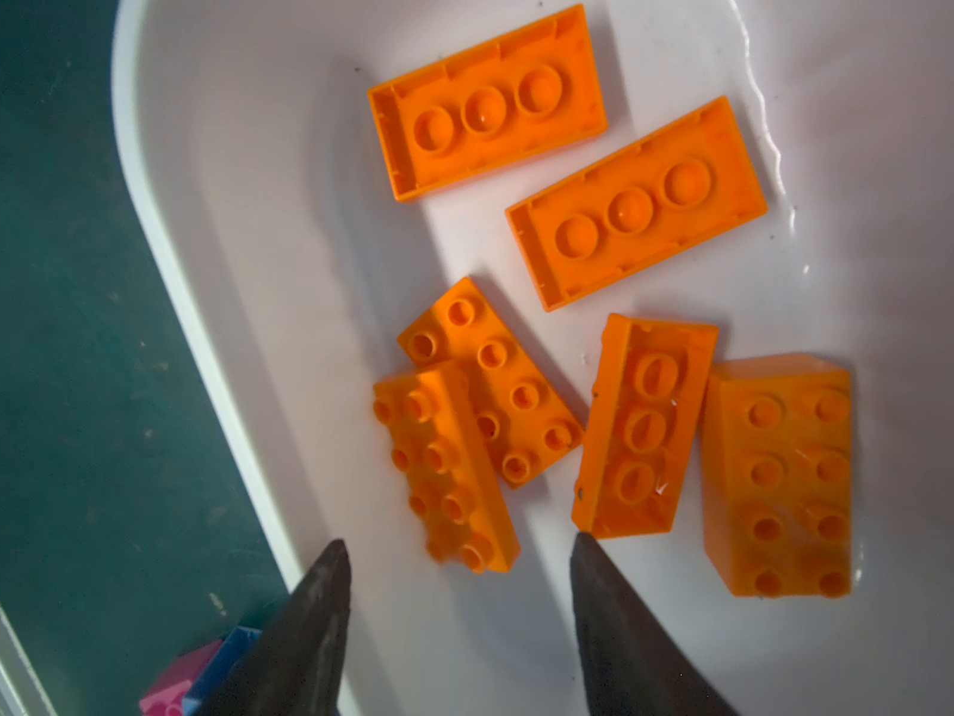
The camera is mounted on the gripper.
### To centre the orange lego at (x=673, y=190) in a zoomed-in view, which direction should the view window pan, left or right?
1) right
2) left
1)

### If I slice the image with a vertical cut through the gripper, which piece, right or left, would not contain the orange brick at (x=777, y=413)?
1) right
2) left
2)

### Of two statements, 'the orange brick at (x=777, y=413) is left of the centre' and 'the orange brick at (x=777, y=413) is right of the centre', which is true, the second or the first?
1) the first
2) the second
2)

